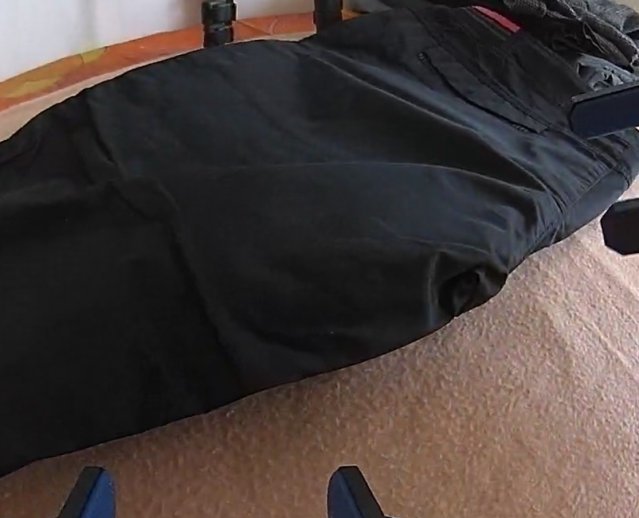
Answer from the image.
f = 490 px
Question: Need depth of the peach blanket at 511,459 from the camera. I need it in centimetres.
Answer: Approximately 15.2 cm

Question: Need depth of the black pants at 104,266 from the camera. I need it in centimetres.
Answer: Approximately 18.0 cm

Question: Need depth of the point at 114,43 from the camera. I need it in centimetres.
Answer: Approximately 40.2 cm

